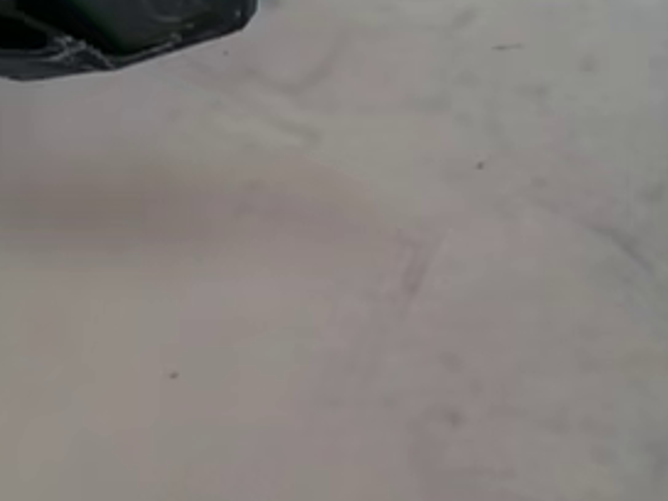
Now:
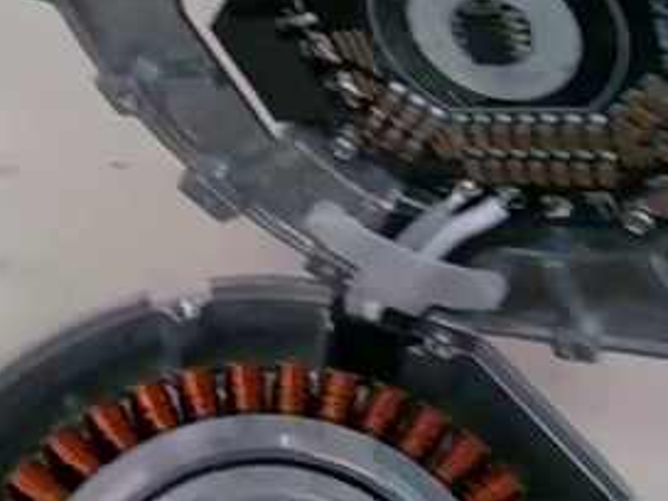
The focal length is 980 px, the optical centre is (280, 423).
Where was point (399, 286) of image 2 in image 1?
out of view
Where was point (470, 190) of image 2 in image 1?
out of view
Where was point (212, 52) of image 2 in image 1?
out of view
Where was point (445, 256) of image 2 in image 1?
out of view
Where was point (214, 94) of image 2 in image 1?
out of view
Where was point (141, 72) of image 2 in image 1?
out of view
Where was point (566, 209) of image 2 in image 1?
out of view
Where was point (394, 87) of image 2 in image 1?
out of view
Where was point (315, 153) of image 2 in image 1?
out of view
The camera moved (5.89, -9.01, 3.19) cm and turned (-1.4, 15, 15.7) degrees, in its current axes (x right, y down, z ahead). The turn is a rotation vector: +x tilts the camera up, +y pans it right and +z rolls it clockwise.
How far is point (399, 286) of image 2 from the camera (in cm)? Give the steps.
In image 1: out of view, so can't triangulate
Depth ≈ 11.6 cm
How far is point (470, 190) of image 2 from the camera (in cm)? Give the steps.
In image 1: out of view, so can't triangulate
Depth ≈ 10.4 cm
